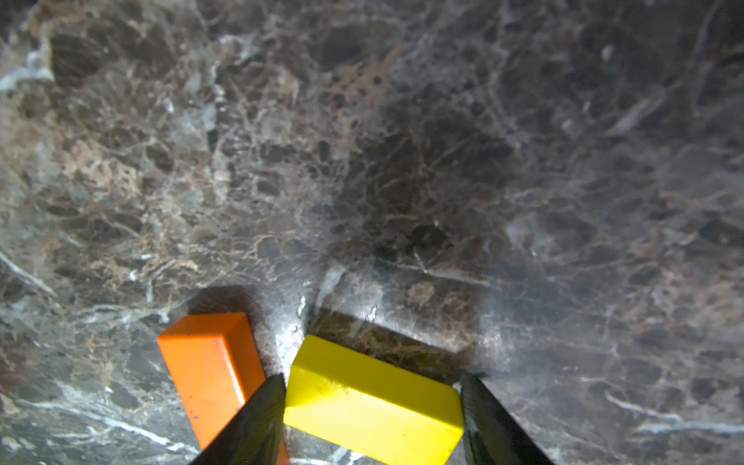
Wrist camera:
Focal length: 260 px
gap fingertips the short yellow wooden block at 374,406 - 8 millimeters
